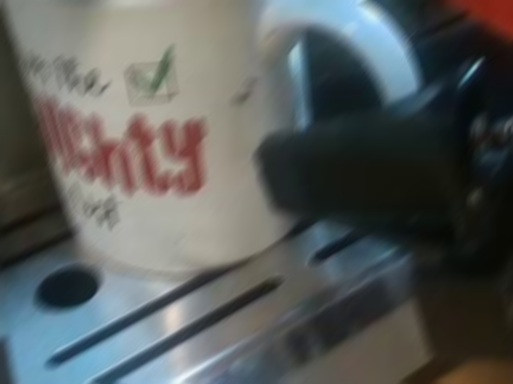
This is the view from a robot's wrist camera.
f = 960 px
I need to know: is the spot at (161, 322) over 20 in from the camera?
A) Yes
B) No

B)

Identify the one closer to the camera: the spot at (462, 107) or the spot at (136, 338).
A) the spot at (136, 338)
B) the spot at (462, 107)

B)

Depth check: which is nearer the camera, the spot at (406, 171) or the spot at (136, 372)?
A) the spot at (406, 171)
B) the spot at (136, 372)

A)

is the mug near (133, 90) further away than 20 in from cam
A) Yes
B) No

B)

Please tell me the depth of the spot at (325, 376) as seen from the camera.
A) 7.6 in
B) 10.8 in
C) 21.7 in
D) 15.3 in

B)

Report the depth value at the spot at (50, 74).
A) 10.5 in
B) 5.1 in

A)

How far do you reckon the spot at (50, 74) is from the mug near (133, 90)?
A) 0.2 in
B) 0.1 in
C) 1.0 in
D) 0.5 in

C)

